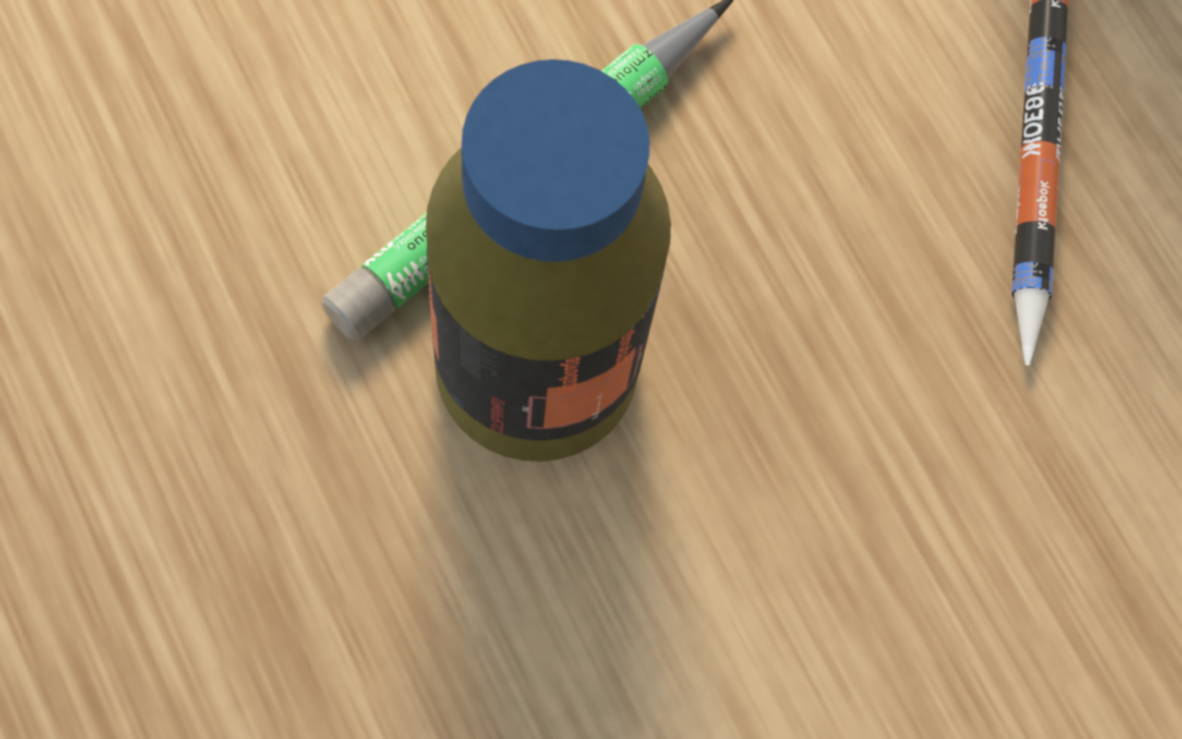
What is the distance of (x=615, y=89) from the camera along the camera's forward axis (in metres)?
0.30

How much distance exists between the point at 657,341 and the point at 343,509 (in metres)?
0.08

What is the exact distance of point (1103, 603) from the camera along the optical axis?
38.3cm

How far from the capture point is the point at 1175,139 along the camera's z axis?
1.377ft

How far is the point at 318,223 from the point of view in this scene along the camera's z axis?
0.40 meters

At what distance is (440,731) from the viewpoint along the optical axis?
0.37m

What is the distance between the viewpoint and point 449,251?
12.41 inches

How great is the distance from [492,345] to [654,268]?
0.03 meters

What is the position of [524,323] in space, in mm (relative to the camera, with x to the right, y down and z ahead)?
(-11, -8, 315)

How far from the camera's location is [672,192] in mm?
408

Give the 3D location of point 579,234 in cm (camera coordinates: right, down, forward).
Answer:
(-0.2, -2.1, 29.3)

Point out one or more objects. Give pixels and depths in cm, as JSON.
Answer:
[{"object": "bottle", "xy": [545, 260], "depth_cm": 30.2}]

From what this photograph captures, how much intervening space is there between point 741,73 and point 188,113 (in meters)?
0.12

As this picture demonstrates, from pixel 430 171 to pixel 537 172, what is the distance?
11.8cm

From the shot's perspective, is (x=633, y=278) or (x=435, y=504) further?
(x=435, y=504)

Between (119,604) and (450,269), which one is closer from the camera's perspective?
(450,269)

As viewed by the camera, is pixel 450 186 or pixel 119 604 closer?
pixel 450 186

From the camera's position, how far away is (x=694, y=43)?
1.355 ft
